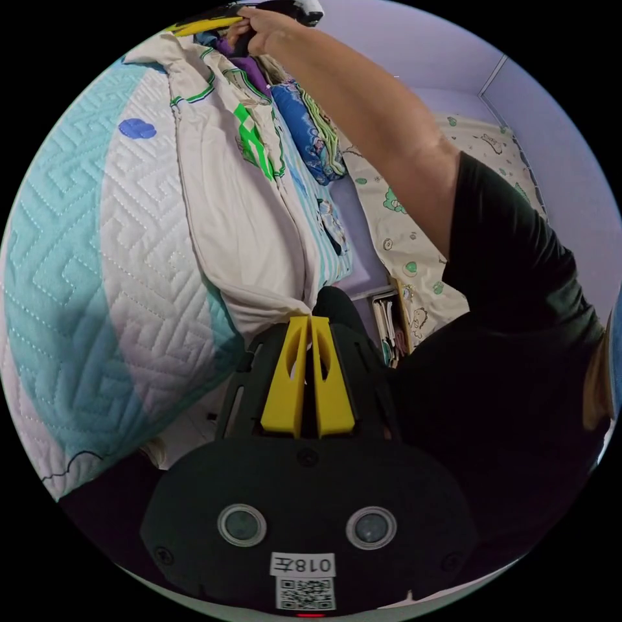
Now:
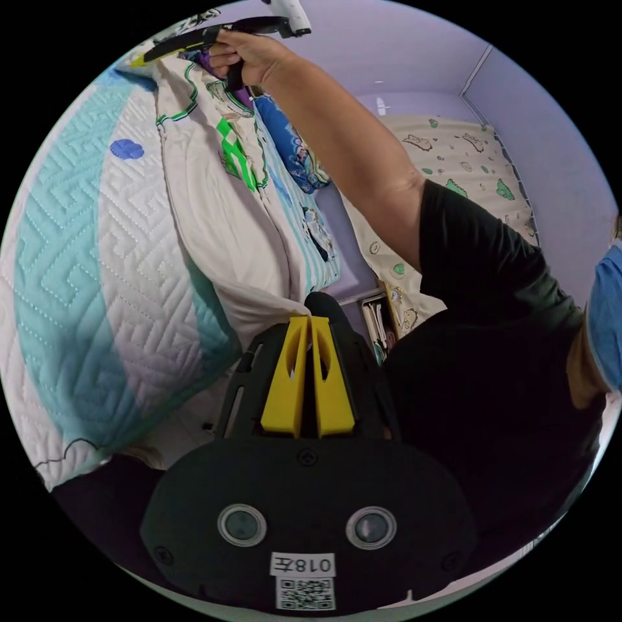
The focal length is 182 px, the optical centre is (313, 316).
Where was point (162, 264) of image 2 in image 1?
[174, 255]
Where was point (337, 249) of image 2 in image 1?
[350, 243]
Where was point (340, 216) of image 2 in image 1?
[354, 209]
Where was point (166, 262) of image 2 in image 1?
[178, 252]
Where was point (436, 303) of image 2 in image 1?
[448, 304]
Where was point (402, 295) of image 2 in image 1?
[413, 294]
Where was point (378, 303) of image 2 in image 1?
[389, 300]
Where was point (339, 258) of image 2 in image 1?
[351, 253]
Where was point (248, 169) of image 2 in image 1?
[265, 157]
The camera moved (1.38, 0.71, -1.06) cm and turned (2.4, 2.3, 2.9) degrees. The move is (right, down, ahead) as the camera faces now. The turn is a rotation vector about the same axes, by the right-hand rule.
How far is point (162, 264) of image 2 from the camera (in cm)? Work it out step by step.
In image 1: (174, 255)
Lens distortion: too large to triangulate
Estimated depth: about 10.3 cm
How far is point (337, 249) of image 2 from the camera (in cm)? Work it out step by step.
In image 1: (350, 243)
Lens distortion: small
Without the rotation = (350, 243) rotated by (-2.4, -2.3, -2.9) degrees = (338, 251)
Shift in y = 251 - 249 = 2 px, too small to triangulate
Estimated depth: about 127.5 cm
